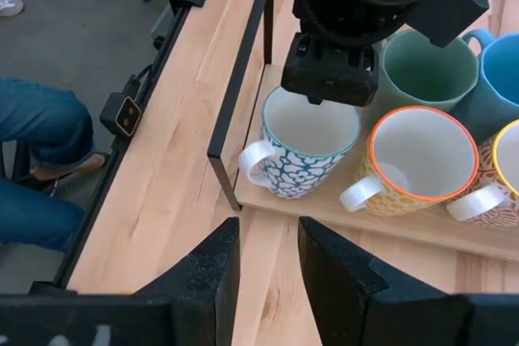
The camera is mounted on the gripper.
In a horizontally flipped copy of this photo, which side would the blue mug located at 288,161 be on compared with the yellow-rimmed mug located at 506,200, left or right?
right
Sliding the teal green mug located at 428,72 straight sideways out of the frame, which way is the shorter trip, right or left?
right
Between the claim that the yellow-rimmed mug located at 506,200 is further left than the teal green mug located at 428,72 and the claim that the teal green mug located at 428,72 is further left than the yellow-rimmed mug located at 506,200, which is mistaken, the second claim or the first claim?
the first claim
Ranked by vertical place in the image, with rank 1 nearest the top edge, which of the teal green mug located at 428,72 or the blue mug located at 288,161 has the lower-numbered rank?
the teal green mug
